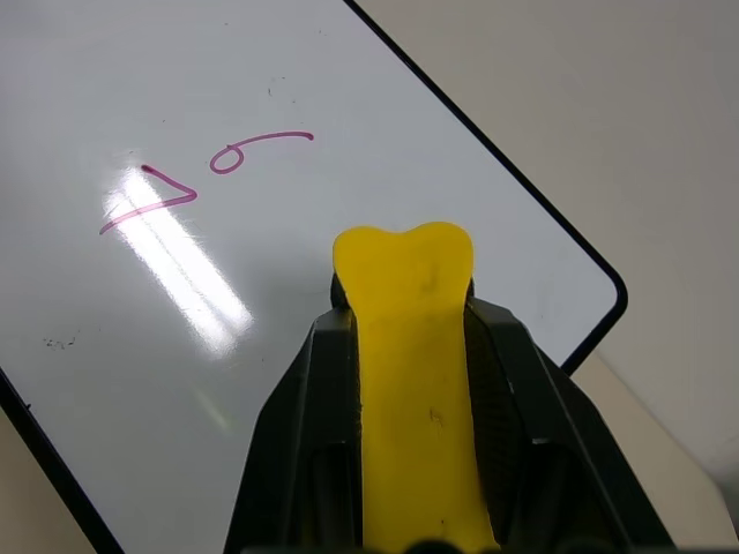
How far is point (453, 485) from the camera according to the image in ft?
0.257

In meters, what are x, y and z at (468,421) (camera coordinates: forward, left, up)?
(0.084, -0.019, -0.027)

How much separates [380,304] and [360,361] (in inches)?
0.56

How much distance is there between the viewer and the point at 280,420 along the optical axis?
65 millimetres

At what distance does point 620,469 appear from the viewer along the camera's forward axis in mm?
61

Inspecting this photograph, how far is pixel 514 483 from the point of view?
65mm

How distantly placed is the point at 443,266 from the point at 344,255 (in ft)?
0.073

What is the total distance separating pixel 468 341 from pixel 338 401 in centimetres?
3.5

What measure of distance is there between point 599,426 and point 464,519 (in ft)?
0.093

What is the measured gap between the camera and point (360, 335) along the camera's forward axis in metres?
0.091

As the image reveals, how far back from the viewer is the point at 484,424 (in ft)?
0.255

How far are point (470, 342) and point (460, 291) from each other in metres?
0.013

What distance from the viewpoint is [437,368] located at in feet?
0.294

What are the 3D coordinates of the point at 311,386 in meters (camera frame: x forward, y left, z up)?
(0.068, 0.008, -0.016)

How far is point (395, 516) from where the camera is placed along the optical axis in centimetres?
7.4

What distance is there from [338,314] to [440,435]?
3.1 cm

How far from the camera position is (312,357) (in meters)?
0.074

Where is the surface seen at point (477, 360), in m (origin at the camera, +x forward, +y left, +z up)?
(0.084, -0.021, -0.015)
